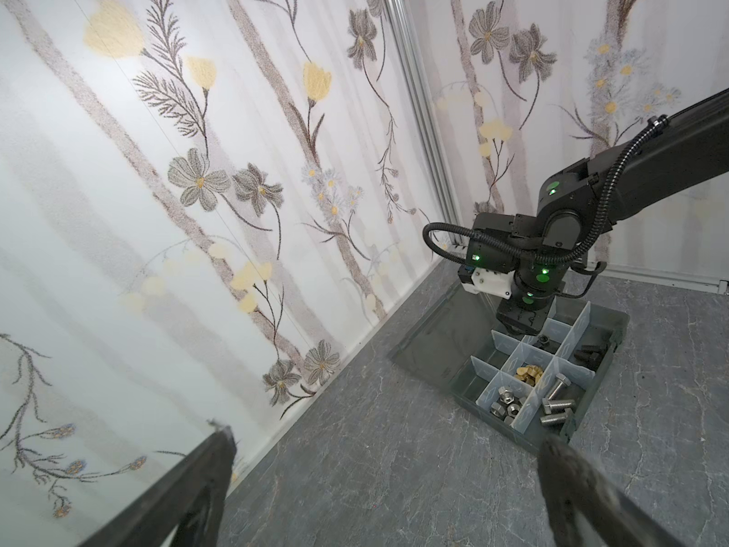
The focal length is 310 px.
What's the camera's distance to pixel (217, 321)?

about 24.4in

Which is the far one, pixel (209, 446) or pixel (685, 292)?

pixel (685, 292)

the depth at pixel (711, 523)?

about 13.3in

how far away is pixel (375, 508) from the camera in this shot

about 19.6in

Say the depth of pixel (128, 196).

about 19.9in

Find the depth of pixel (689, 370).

about 18.0in

